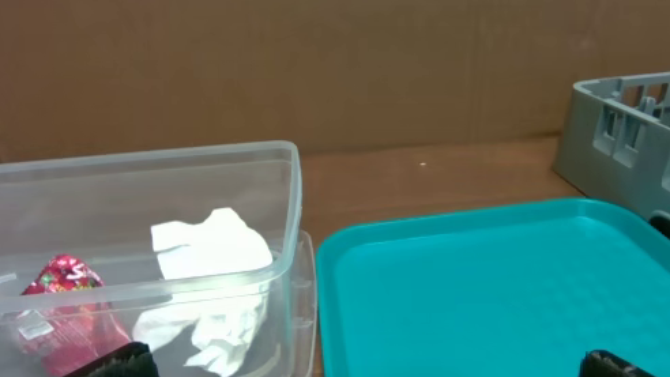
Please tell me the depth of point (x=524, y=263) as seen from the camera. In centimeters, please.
Approx. 37.0 cm

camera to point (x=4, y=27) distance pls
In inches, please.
Approx. 21.8 in

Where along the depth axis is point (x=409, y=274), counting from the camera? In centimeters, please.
Approx. 37.3 cm

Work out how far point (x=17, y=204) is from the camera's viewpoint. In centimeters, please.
Approx. 39.4 cm

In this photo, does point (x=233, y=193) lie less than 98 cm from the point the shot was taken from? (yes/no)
Yes

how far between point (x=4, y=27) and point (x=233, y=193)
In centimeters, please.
Approx. 38.6 cm

